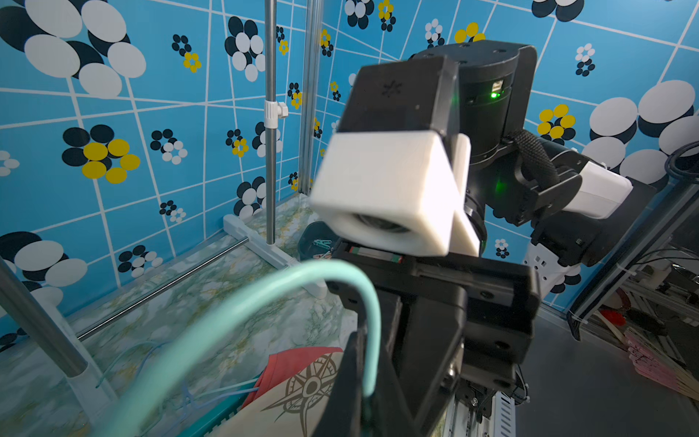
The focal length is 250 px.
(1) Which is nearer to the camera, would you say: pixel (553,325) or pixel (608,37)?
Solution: pixel (608,37)
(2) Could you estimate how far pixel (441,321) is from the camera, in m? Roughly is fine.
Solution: 0.10
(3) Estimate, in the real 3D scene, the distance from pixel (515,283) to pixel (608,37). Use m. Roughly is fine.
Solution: 0.67
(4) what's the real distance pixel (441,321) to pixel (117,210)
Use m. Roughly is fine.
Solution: 0.70
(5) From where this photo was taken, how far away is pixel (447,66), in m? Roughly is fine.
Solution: 0.06
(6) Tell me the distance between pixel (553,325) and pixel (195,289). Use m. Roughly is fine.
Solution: 0.97
